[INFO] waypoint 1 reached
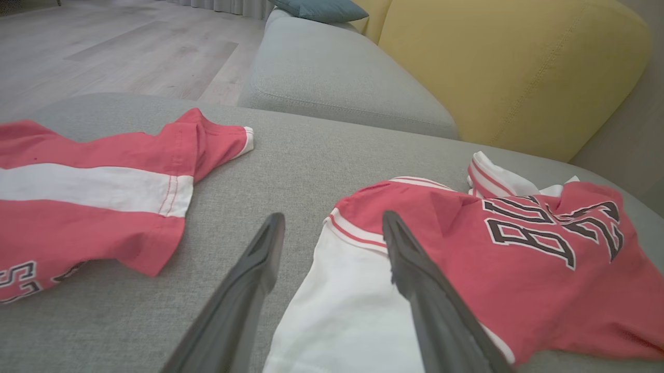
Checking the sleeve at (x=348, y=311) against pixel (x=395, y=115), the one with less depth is the sleeve at (x=348, y=311).
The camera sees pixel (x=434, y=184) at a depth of 23.1 cm.
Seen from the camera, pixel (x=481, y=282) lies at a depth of 18.9 cm.
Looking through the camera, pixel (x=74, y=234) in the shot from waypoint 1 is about 14.1 cm away.
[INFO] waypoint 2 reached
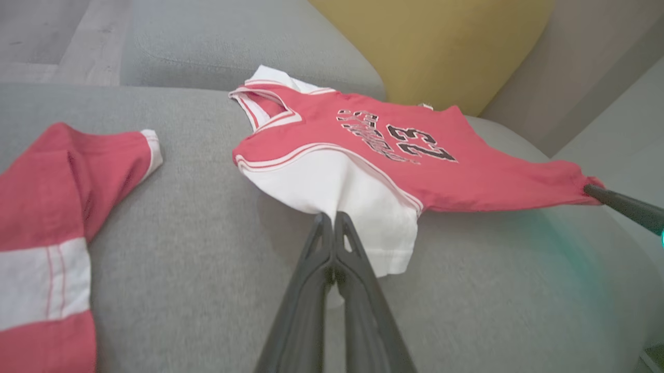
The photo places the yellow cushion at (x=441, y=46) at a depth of 56.7 cm.
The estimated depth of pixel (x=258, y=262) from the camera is 17.8 cm.
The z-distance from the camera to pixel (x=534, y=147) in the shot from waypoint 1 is 63.4 cm.
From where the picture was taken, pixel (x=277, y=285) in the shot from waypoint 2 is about 17.3 cm away.
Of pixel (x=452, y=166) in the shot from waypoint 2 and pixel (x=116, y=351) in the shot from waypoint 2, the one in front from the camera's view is pixel (x=116, y=351) in the shot from waypoint 2.
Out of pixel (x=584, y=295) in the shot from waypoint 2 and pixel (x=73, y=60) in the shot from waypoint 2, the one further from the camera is pixel (x=73, y=60) in the shot from waypoint 2.
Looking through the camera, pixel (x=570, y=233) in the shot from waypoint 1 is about 20.4 cm away.
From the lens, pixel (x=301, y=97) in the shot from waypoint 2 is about 34.7 cm away.
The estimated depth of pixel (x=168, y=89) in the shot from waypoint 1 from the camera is 117.4 cm.
